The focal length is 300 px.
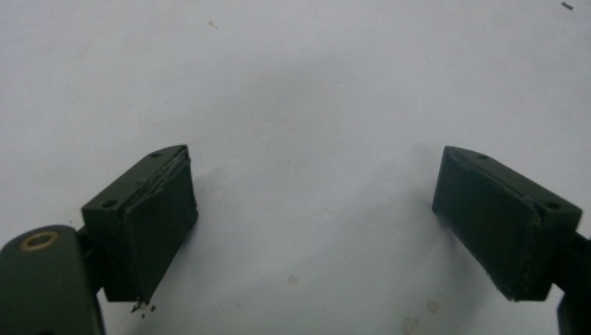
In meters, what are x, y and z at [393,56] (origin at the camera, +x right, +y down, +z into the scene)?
(0.043, -0.048, 0.131)

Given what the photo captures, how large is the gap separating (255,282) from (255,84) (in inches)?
2.99

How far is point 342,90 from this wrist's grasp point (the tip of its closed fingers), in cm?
3.7

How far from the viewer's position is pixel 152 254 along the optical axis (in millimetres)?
69

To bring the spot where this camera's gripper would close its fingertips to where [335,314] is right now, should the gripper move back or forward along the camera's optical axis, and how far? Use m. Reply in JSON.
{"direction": "back", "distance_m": 0.022}

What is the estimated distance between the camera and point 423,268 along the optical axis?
95 millimetres

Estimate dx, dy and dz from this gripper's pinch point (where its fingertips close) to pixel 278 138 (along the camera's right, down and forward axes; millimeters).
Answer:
(-16, -13, 2)

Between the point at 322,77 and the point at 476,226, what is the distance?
0.265 feet

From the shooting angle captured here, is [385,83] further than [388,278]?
Yes

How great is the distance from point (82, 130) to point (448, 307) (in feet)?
0.459

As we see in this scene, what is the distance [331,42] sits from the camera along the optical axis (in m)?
0.134

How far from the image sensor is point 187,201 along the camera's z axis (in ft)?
0.274

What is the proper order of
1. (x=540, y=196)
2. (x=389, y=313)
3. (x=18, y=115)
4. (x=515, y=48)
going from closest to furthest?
(x=540, y=196), (x=389, y=313), (x=18, y=115), (x=515, y=48)

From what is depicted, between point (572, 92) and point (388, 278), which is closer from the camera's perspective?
point (388, 278)

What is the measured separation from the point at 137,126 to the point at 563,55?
18.4 centimetres

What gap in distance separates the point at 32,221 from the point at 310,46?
0.399 feet

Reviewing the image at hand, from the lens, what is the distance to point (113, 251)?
6.2 centimetres

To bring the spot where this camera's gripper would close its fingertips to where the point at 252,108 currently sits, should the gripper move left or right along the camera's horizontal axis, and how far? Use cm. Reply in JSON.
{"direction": "left", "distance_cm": 2.7}

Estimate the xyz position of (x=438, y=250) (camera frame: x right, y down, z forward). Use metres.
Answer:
(0.046, 0.027, 0.098)

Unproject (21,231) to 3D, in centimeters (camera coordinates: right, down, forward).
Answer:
(-8.9, 2.0, 9.7)

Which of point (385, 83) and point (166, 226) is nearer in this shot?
point (166, 226)

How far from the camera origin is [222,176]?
107mm

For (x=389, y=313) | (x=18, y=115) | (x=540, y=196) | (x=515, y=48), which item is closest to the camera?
(x=540, y=196)

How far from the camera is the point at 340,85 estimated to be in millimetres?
124

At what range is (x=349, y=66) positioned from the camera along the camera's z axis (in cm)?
12.8

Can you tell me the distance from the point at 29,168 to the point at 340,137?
0.367 feet

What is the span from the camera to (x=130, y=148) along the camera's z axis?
110 mm
